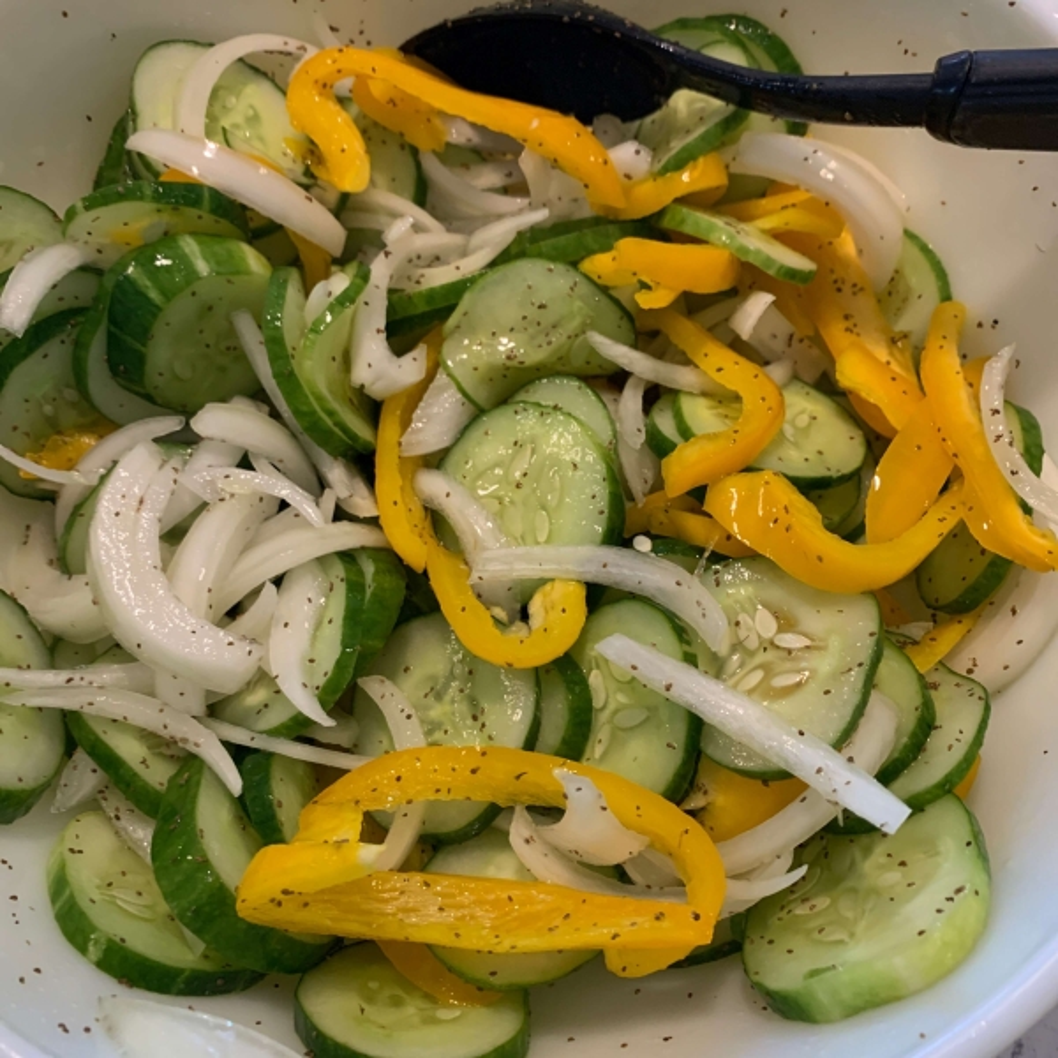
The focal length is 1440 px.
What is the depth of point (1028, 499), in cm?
26.3
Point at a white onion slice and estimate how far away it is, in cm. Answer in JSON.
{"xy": [762, 730], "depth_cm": 25.1}
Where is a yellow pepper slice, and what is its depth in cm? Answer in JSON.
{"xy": [482, 898], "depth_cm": 24.6}
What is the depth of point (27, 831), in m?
0.267
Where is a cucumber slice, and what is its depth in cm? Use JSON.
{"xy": [871, 917], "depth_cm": 25.0}
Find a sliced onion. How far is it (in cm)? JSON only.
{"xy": [616, 575], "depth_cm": 26.7}
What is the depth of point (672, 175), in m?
0.288
